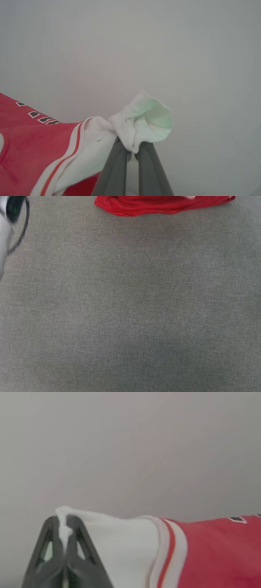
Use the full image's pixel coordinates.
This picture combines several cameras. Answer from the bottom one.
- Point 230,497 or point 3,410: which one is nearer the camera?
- point 3,410
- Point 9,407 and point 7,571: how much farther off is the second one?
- 10.0 centimetres
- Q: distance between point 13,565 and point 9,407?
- 25.0 centimetres
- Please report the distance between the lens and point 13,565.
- 41.6 centimetres
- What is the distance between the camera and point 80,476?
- 39.4 centimetres
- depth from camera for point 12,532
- 38.6 centimetres
